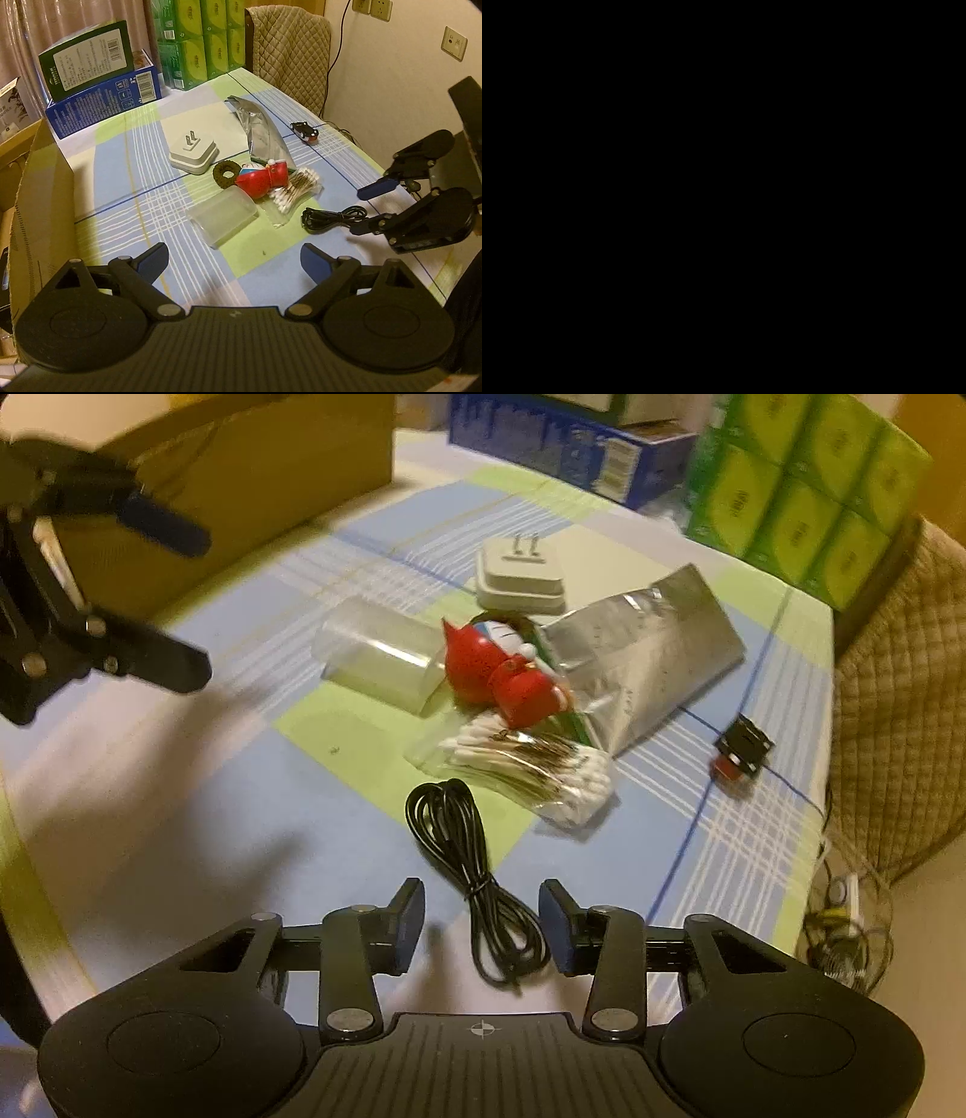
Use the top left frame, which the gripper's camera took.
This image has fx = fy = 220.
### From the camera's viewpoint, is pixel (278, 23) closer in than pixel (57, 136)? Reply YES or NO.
NO

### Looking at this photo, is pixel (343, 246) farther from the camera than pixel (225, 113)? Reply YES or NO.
NO

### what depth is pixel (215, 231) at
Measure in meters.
It's roughly 0.257 m from the lens.

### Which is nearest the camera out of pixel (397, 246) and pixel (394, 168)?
It looks like pixel (397, 246) is nearer.

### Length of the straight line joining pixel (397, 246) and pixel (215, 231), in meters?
They're about 0.194 m apart.

